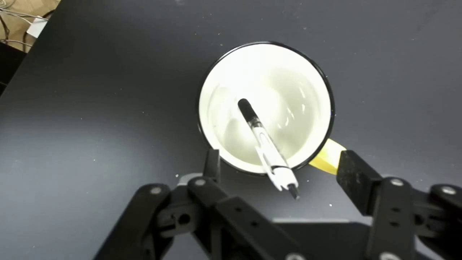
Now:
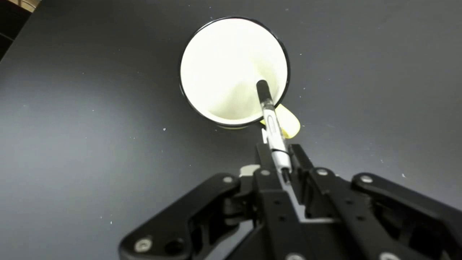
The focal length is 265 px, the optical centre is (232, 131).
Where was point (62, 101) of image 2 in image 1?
[60, 152]
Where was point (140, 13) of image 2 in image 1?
[144, 47]
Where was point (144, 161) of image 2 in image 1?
hidden
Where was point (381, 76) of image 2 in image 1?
[425, 94]
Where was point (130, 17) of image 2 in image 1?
[132, 52]
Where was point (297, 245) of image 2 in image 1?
on the gripper
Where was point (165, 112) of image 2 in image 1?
[178, 155]
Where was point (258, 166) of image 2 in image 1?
on the gripper
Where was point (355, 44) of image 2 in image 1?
[390, 60]
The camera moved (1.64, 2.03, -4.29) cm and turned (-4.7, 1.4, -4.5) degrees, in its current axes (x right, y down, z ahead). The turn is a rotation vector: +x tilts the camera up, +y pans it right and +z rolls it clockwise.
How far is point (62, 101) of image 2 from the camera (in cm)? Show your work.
In image 1: (60, 152)
Lens distortion: small
With the camera's turn undone = (60, 152) rotated by (4.7, -1.4, 4.5) degrees = (51, 116)
Disparity in y = 116 - 101 = 15 px
Pixels from centre = 116 - 131 = -15 px
Depth = (focal length · move down - pixels from centre · move ahead) / disparity = (265 · 2.03 - (-15) · (-4.29)) / 15 = (537.95 - 64.35) / 15 = 473.6 / 15 = 31.6 cm
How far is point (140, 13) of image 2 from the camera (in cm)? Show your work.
In image 1: (144, 47)
Lens distortion: small
With the camera's turn undone = (144, 47) rotated by (4.7, -1.4, 4.5) degrees = (142, 14)
Disparity in x = 142 - 140 = 2 px, too small to triangulate
Depth by eye ≈ 31.7 cm
